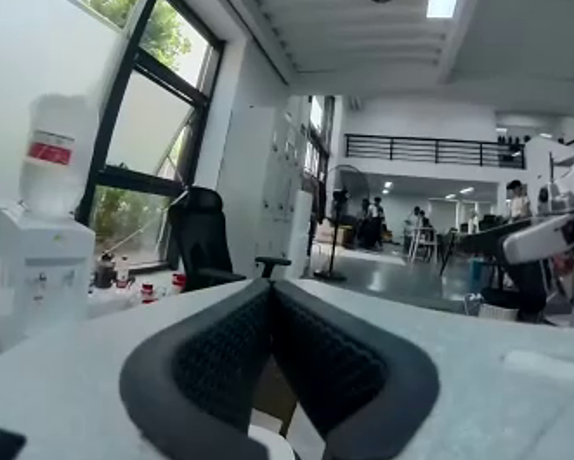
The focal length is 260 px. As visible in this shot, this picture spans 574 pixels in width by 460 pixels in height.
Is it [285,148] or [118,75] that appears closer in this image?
[118,75]

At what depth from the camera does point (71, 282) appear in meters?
0.855

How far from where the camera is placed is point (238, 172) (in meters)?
2.086

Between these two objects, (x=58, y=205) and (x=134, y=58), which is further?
(x=134, y=58)

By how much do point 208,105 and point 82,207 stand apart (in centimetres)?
144.6

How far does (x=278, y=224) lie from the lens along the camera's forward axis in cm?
246.2

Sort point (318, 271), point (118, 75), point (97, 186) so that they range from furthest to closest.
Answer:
1. point (318, 271)
2. point (97, 186)
3. point (118, 75)

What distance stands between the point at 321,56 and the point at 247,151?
174.1 centimetres

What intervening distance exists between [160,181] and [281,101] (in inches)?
80.56

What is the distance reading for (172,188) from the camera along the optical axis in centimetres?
205.0

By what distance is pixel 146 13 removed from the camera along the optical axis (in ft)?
4.021

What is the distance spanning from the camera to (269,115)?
1.976 meters

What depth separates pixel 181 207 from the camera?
1567 millimetres

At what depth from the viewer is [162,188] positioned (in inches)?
76.48

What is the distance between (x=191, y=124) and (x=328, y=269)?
2.744m

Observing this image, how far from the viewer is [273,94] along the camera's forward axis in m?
2.846

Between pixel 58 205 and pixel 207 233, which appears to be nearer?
pixel 58 205

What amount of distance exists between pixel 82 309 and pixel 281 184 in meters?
1.799

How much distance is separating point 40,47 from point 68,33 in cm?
19.9

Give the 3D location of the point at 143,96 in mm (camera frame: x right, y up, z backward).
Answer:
(-1082, 944, -1593)

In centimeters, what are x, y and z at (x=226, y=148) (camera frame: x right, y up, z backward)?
(-52.3, 68.5, -212.0)

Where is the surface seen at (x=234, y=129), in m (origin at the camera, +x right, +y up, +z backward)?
(-0.448, 0.849, -2.087)

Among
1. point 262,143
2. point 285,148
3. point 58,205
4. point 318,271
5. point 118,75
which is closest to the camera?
point 58,205
